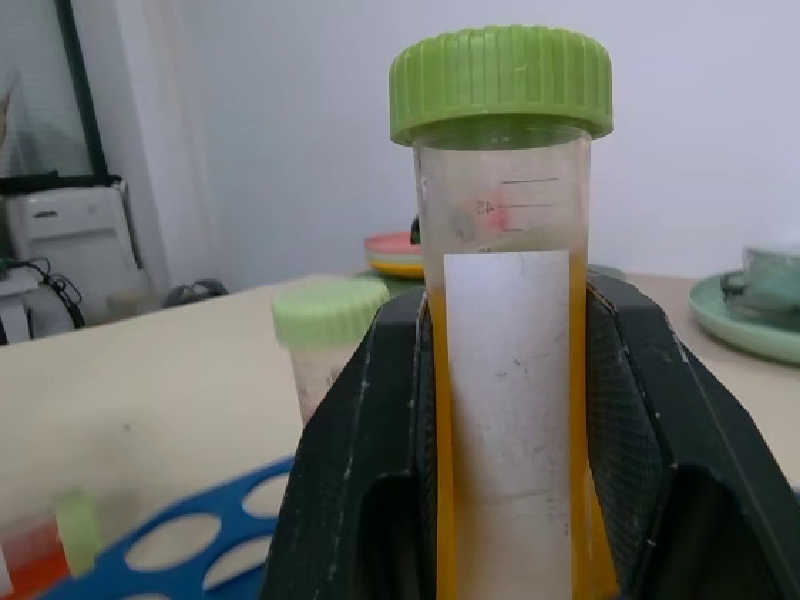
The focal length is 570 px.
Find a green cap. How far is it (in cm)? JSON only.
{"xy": [491, 70], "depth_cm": 7.1}
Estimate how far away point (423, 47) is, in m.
0.074
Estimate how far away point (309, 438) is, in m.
0.062
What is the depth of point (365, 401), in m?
0.065
